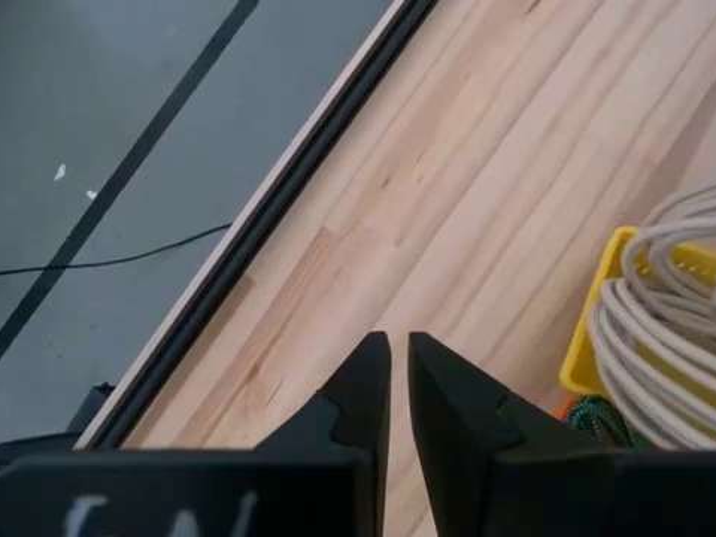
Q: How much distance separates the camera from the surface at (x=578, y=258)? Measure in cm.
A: 38.4
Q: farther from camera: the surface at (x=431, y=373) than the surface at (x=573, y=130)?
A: No.
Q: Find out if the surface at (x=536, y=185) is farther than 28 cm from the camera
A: Yes.
